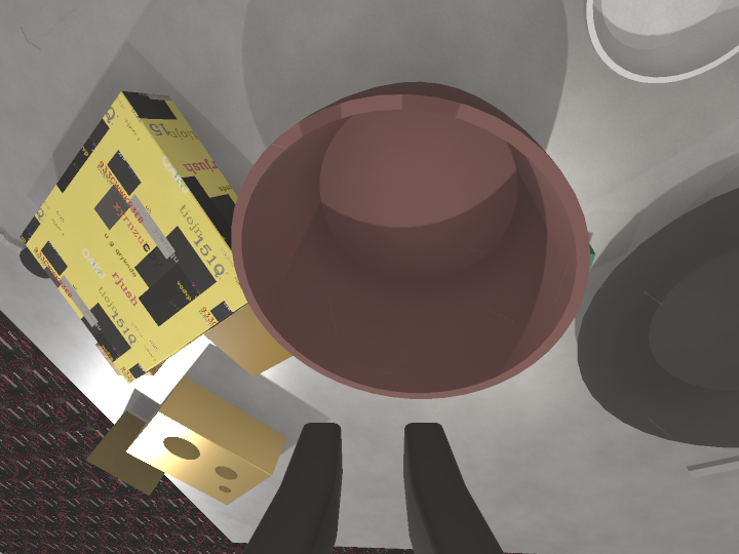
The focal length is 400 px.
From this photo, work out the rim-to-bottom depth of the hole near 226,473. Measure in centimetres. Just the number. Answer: 0.6
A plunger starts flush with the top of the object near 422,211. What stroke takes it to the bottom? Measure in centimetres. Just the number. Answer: 8.4
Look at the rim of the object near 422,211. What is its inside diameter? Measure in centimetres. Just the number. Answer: 12.8
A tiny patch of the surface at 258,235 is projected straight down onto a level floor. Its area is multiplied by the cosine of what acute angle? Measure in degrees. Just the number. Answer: 86
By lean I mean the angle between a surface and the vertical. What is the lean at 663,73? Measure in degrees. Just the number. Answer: 12
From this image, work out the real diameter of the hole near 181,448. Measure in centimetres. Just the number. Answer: 3.4
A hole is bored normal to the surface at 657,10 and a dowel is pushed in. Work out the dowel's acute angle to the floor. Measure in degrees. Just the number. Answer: 90
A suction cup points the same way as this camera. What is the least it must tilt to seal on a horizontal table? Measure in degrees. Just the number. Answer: 36
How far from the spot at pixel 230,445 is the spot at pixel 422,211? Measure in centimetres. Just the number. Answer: 26.6
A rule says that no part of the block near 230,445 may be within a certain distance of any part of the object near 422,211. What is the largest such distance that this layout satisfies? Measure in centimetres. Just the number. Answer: 20.0
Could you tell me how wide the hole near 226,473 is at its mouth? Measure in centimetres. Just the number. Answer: 2.2
